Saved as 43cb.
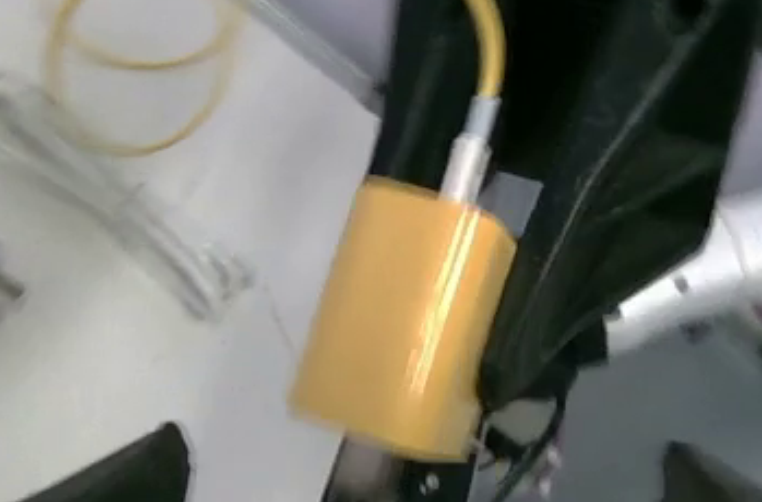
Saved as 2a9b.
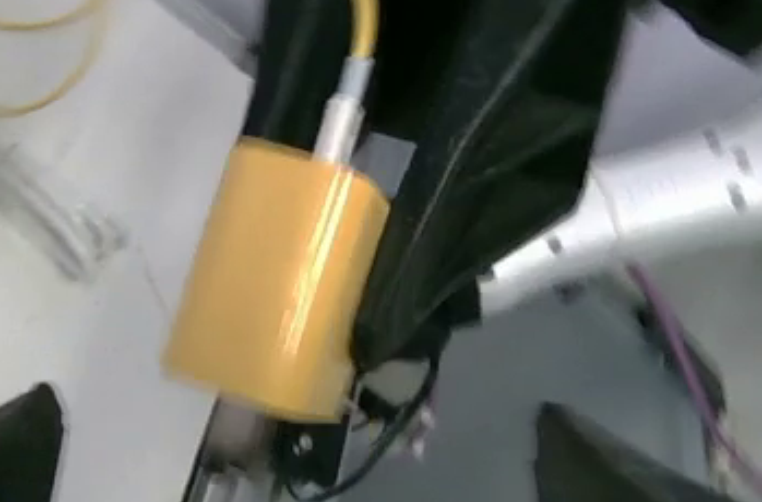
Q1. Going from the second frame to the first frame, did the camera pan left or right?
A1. left

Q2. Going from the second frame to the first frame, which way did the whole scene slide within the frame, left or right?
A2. right

